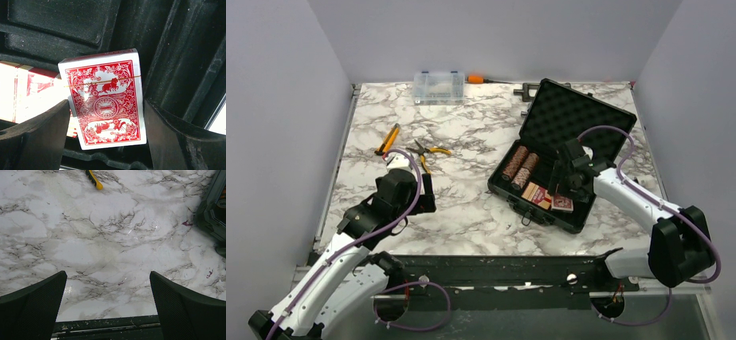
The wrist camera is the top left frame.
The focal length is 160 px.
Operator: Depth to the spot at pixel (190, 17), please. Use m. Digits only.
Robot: 0.146
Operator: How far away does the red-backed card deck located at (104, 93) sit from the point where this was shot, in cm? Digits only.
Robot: 13.8
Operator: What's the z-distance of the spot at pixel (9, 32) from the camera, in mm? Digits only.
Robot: 143
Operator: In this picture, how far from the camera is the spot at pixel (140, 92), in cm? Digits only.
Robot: 13.7
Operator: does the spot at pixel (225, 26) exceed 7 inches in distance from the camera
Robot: no
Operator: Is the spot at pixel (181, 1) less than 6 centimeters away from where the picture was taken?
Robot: no
